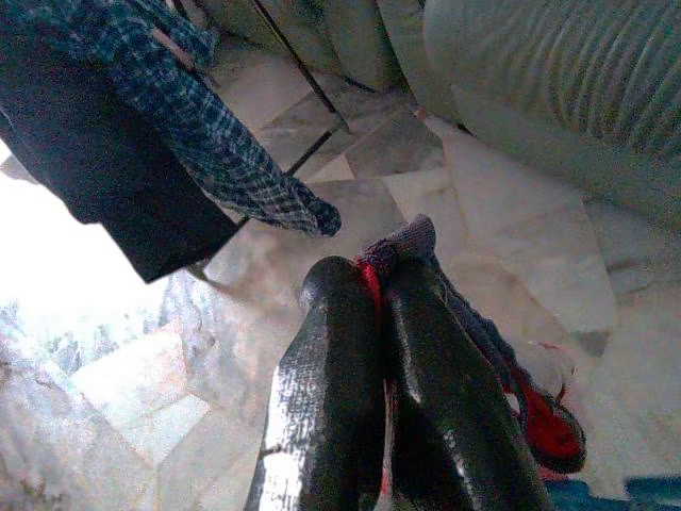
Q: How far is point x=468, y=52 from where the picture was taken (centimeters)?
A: 63.7 centimeters.
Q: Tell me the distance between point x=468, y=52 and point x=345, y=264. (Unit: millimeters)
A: 656 millimeters.
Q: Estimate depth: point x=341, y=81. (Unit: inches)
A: 44.4 inches.
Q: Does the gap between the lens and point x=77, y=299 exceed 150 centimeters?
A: No.
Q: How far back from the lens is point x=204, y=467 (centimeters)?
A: 78.3 centimeters.
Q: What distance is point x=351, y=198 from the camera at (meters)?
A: 0.960 meters.
